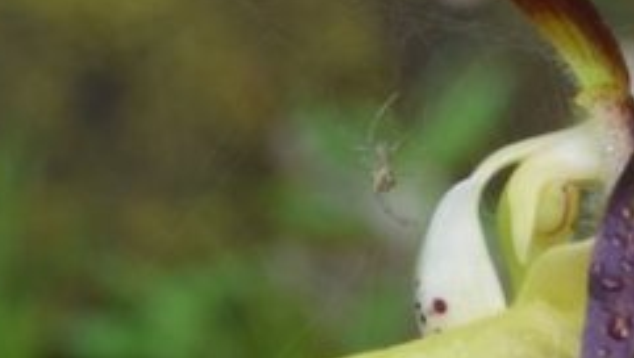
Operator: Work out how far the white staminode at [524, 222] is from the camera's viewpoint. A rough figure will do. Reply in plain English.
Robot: In this image, the depth of the white staminode at [524, 222] is roughly 22 centimetres.
